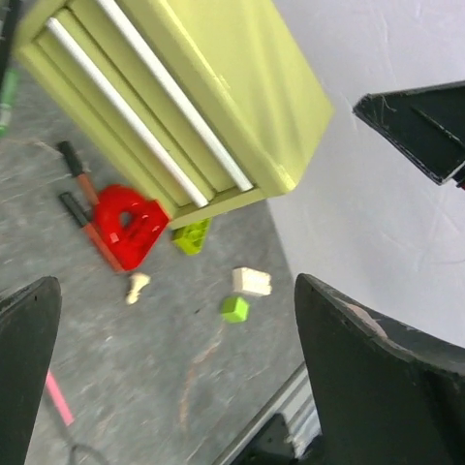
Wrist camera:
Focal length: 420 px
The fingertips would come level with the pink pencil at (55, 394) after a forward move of 0.047 metres.
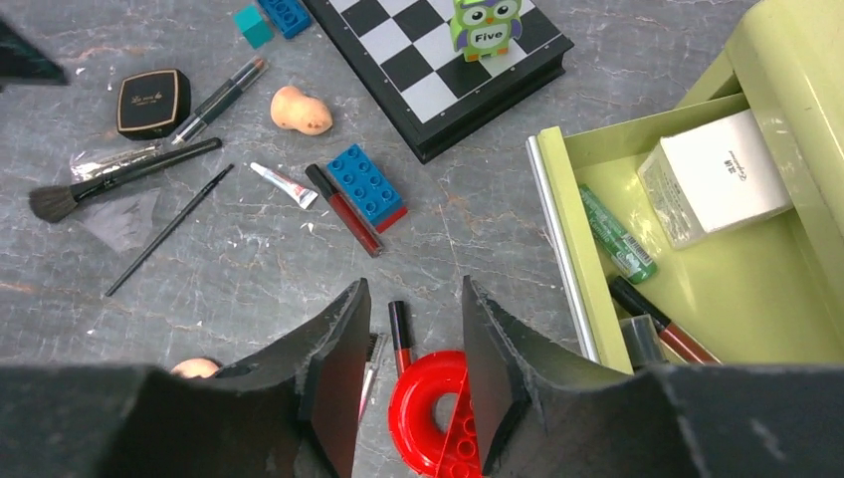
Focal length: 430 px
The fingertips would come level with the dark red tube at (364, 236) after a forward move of 0.152 metres.
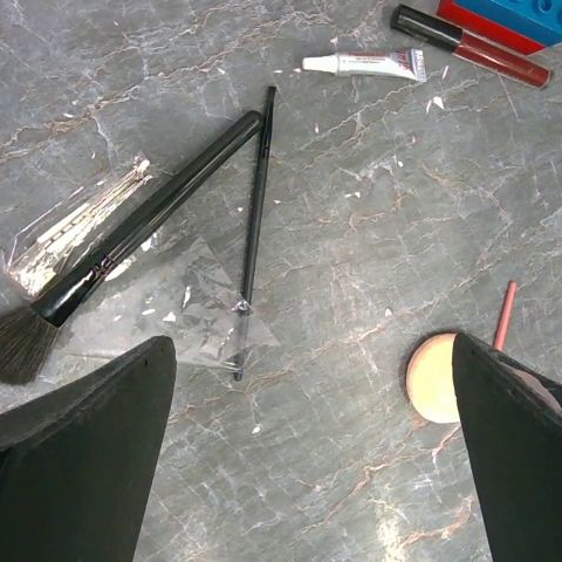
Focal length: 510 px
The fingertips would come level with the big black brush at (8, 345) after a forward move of 0.053 metres.
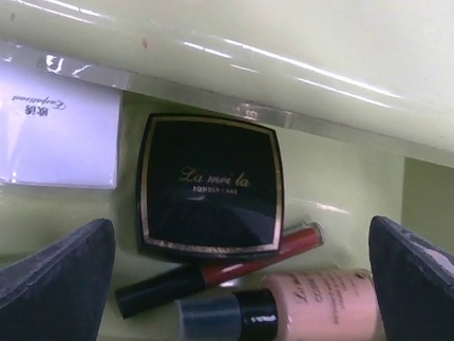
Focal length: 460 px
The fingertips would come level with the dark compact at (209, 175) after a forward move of 0.047 metres.
